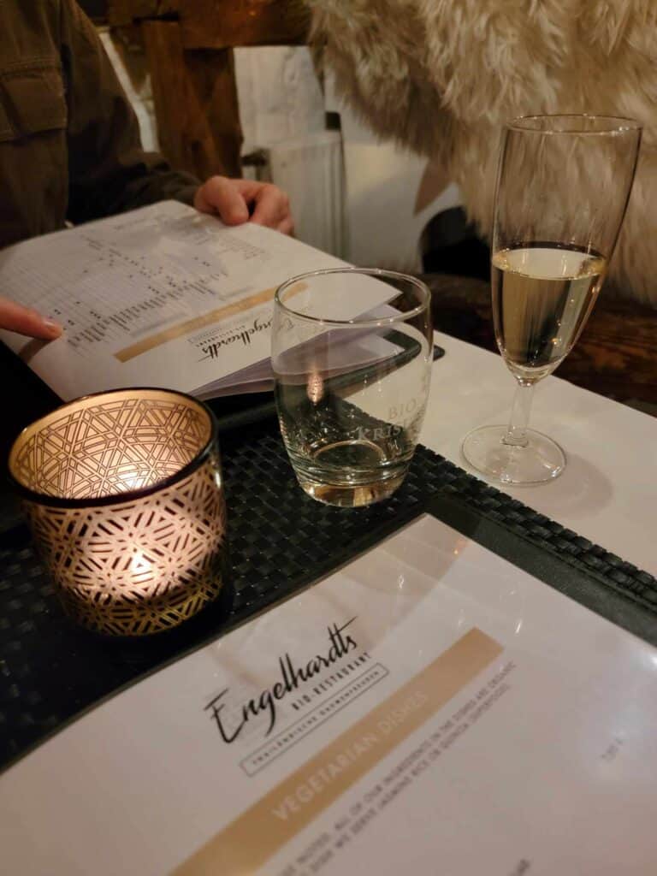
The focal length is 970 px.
Q1. i wonder if the water glass at column 351, row 378 is wider than 3 centimeters
Return JSON.
A1. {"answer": true}

Q2. I need the length of the drinking glass at column 549, row 264. Answer in centimetres. Return JSON.
A2. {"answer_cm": 17.6}

Q3. Tell me how wide the drinking glass at column 549, row 264 is. Answer in centimetres. Return JSON.
A3. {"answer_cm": 5.3}

Q4. the gold metal candle holder at column 126, row 506, width
Answer in centimetres. Return JSON.
A4. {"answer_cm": 8.9}

Q5. Give me the longest visible dimension of the champagne glass foot. Answer in centimetres. Return JSON.
A5. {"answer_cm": 5.2}

